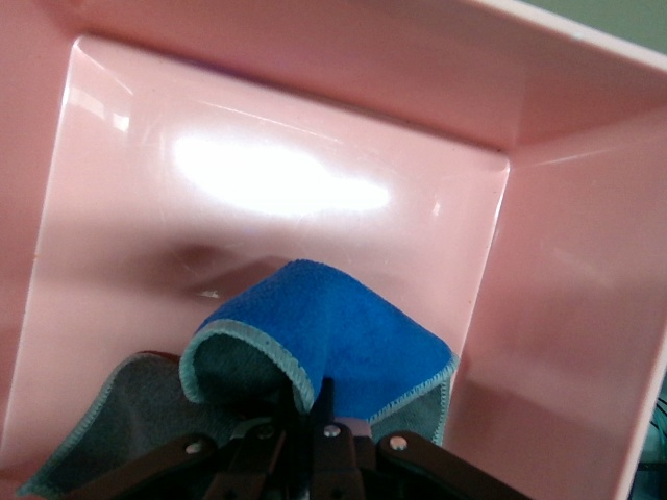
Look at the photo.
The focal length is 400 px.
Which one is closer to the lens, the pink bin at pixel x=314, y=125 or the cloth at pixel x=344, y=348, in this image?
the cloth

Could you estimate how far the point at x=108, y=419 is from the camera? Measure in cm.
17.4 cm

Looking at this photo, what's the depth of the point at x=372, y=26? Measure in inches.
4.9 in

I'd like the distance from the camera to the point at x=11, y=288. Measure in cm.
17.0 cm

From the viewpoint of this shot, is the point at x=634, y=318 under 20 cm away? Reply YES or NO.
YES

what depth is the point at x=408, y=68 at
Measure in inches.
5.8 in

